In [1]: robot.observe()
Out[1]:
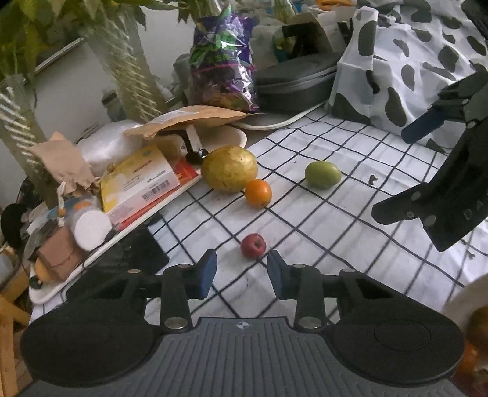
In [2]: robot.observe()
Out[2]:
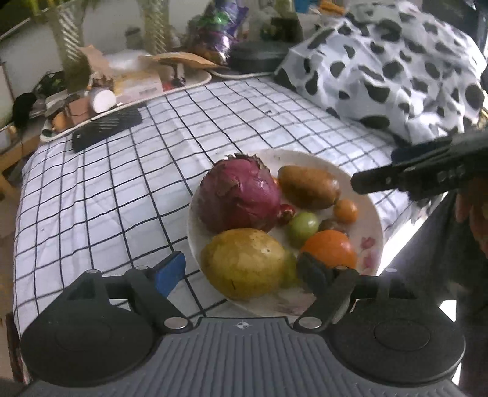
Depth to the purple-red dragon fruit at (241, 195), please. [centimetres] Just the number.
17.5
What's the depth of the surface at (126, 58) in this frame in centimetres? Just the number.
43.2
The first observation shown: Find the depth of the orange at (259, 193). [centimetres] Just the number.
23.2
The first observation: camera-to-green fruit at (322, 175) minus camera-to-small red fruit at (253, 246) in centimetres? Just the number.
3.3
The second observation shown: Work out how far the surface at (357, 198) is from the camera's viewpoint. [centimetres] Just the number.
24.2
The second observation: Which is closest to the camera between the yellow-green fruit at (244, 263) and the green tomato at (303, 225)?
yellow-green fruit
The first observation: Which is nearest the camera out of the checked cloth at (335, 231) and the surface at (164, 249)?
checked cloth at (335, 231)
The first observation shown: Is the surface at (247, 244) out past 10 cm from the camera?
yes
